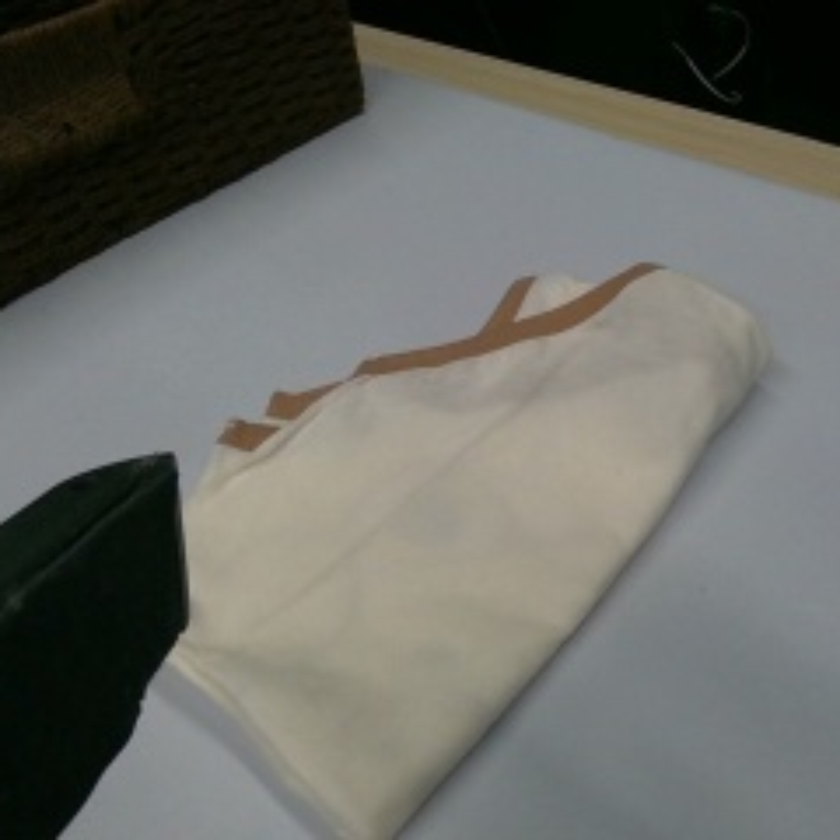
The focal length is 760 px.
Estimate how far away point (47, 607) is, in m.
0.063
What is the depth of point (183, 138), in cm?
42.2
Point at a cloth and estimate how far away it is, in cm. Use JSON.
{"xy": [474, 509], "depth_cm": 26.7}
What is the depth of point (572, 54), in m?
1.454
